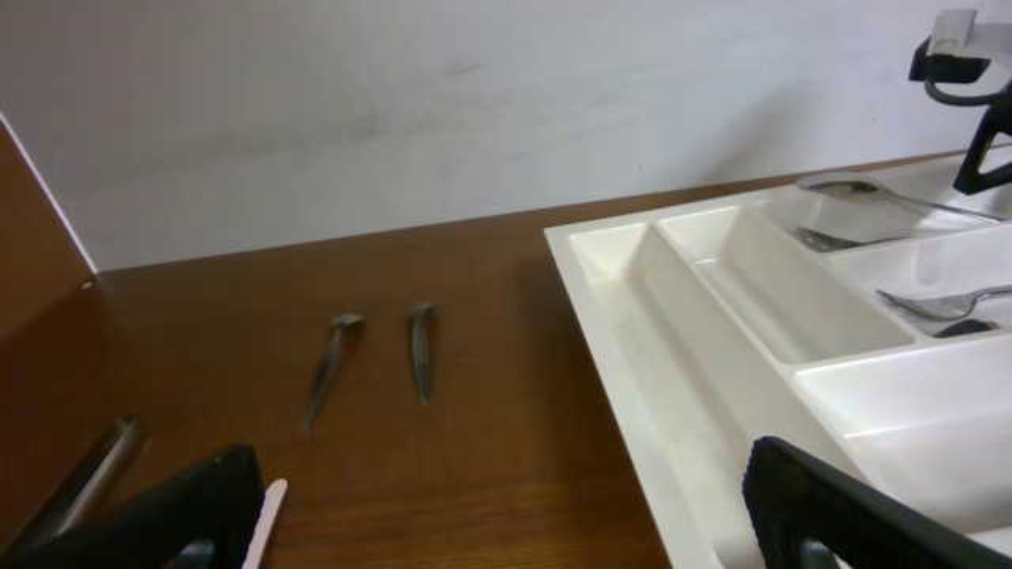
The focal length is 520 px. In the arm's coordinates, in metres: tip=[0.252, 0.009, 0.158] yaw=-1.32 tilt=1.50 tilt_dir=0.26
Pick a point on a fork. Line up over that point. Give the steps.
Fork: pixel (943, 308)
Where the gripper would land: below the picture
Offset right in the picture ≈ 0.287 m
Offset up in the picture ≈ 0.235 m
Picture right, in the arm's axes = (cos(yaw), sin(yaw)) = (cos(-1.32), sin(-1.32)) = (0.248, -0.969)
Picture up, in the arm's axes = (-sin(yaw), cos(yaw)) = (0.969, 0.248)
Move = offset right · picture right + offset up · picture up = 0.287 · (0.248, -0.969) + 0.235 · (0.969, 0.248) = (0.299, -0.220) m
New position = tip + move = (0.252, 0.009) + (0.299, -0.220) = (0.551, -0.211) m
Distance to move = √(0.299² + (-0.220)²) = 0.371 m
Lined up before the move (within 0.02 m)? 0.371 ≥ 0.02, so no
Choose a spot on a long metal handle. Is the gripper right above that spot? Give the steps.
Long metal handle: pixel (79, 495)
Where the gripper would land: below the picture
Offset right in the picture ≈ -0.296 m
Offset up in the picture ≈ 0.144 m
Picture right, in the arm's axes = (cos(yaw), sin(yaw)) = (cos(-1.32), sin(-1.32)) = (0.248, -0.969)
Picture up, in the arm's axes = (-sin(yaw), cos(yaw)) = (0.969, 0.248)
Move = offset right · picture right + offset up · picture up = -0.296 · (0.248, -0.969) + 0.144 · (0.969, 0.248) = (0.066, 0.323) m
New position = tip + move = (0.252, 0.009) + (0.066, 0.323) = (0.318, 0.332) m
Distance to move = √(0.066² + 0.323²) = 0.330 m
Lined up (within 0.02 m)? 0.330 ≥ 0.02, so no
